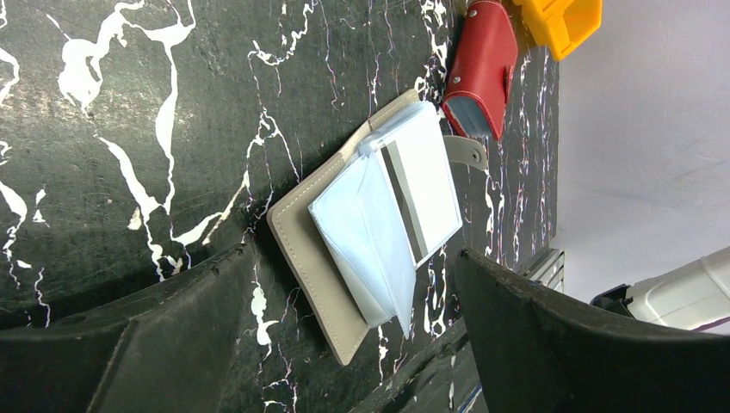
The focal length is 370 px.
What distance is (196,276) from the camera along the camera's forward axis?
0.350ft

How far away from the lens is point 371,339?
9.63 inches

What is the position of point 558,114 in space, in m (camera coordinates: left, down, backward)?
(-0.384, -0.183, -0.709)

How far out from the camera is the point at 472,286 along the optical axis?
0.430 ft

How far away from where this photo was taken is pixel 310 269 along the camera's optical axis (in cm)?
18.6

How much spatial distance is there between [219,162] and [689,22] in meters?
0.773

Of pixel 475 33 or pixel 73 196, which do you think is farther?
pixel 475 33

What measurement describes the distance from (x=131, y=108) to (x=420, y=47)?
8.45 inches

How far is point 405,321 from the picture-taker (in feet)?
0.687

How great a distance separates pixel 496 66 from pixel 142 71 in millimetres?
274

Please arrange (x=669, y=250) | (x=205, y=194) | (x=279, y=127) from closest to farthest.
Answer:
1. (x=205, y=194)
2. (x=279, y=127)
3. (x=669, y=250)

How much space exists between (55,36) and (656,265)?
83.4cm

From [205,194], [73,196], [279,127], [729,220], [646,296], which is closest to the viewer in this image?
[73,196]

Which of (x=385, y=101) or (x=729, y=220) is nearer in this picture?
(x=385, y=101)

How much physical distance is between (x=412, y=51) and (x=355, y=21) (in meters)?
0.066

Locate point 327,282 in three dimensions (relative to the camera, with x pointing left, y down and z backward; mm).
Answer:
(16, 38, -196)

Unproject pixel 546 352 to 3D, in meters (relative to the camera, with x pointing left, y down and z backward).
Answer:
(-0.040, 0.030, -0.079)

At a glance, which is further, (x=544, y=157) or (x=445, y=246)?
(x=544, y=157)

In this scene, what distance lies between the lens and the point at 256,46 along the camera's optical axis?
165mm

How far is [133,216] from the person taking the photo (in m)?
0.128

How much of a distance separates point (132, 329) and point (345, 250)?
4.54 inches

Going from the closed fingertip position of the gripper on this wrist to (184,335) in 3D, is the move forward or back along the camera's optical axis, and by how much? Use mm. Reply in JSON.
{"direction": "back", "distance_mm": 56}

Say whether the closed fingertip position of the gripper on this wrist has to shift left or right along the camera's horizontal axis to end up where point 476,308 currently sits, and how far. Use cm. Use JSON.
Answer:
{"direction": "right", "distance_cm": 4.2}

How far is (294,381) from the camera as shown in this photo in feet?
0.629

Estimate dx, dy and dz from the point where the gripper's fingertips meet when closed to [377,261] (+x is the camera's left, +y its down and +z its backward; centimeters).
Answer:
(-1.2, 0.8, -3.6)

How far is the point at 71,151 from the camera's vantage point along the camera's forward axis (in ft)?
0.373

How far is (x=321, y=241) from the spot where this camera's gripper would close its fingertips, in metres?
0.047
